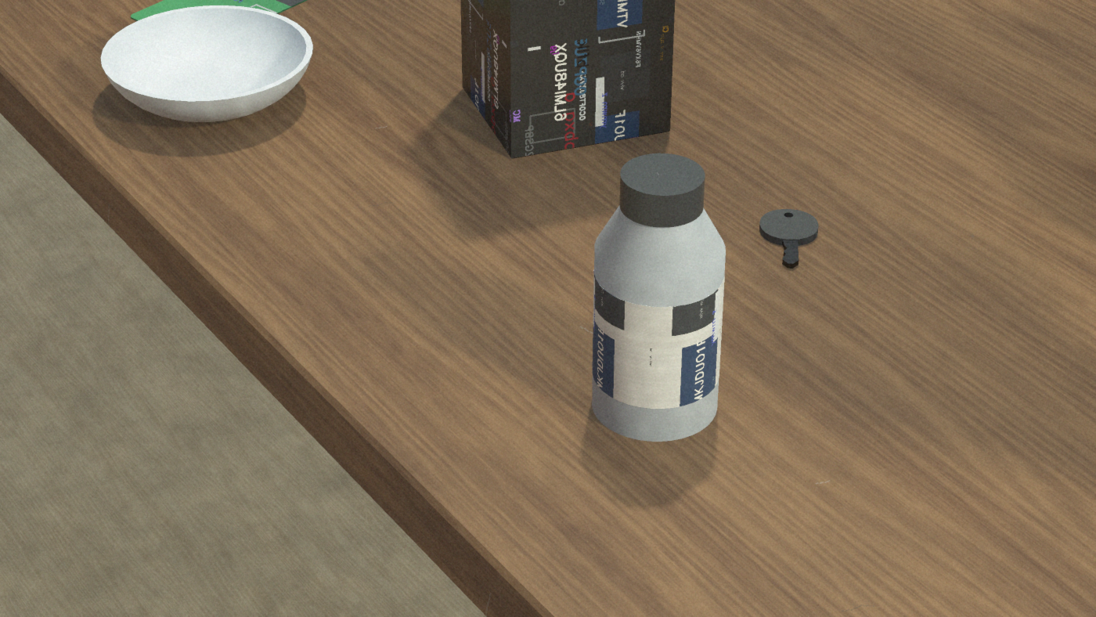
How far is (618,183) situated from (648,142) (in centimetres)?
3.9

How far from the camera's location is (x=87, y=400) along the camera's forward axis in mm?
2015

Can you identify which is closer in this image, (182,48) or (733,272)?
(733,272)

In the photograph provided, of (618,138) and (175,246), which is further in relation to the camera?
(618,138)

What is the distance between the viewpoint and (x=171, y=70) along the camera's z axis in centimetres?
107.1

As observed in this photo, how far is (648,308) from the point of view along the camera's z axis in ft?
2.636

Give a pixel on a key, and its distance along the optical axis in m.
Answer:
[789, 232], 0.953 m

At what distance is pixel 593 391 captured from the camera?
0.848m

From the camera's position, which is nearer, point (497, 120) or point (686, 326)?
point (686, 326)

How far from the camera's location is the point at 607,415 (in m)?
0.839

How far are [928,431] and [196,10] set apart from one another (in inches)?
17.13

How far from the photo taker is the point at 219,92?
1055mm

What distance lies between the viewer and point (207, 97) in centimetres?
105.0

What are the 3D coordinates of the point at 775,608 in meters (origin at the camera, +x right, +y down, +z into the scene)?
(0.076, 0.101, 0.757)

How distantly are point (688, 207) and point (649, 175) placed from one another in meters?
0.019

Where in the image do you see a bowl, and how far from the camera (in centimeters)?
(207,62), 107.8 centimeters

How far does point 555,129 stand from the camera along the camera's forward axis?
39.75 inches

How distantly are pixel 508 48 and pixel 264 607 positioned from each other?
2.942ft

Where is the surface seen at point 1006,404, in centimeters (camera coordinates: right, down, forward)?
(17.3, 3.6, 85.5)
